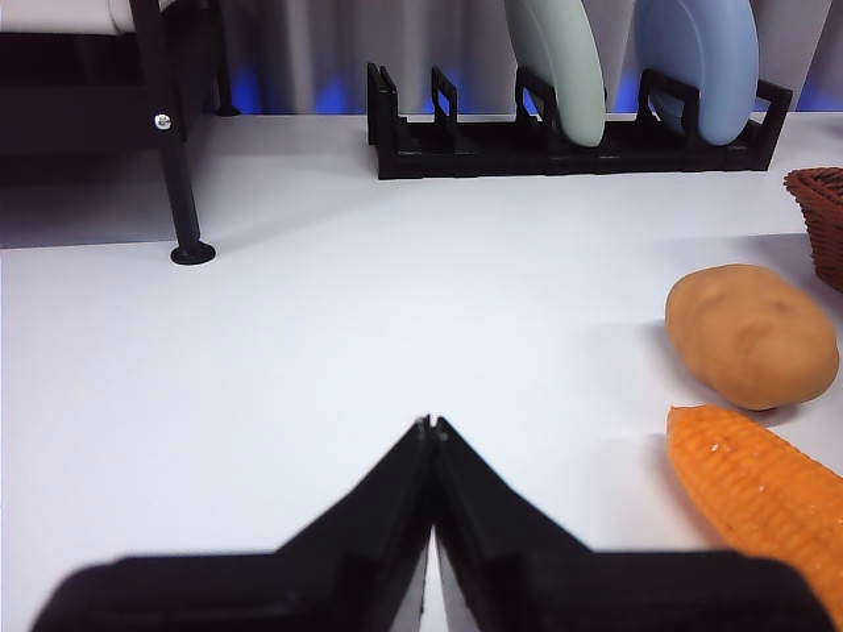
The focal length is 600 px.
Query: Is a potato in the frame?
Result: Yes
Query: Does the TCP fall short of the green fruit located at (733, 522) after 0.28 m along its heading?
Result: Can't see any green fruit
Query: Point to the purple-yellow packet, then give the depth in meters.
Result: Not in the image
